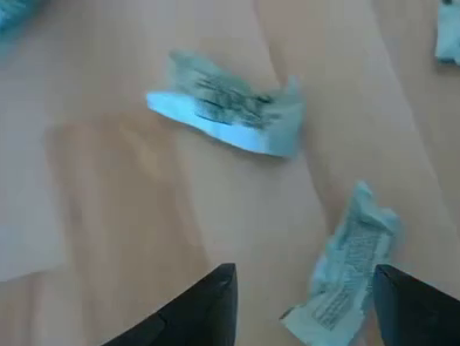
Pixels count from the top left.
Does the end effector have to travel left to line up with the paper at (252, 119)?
Yes

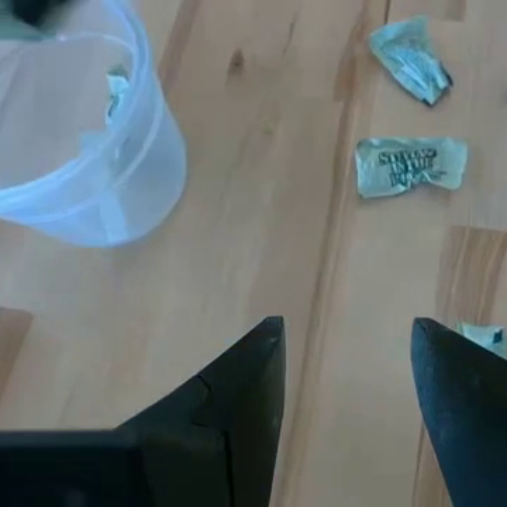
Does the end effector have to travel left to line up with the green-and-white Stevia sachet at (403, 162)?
No

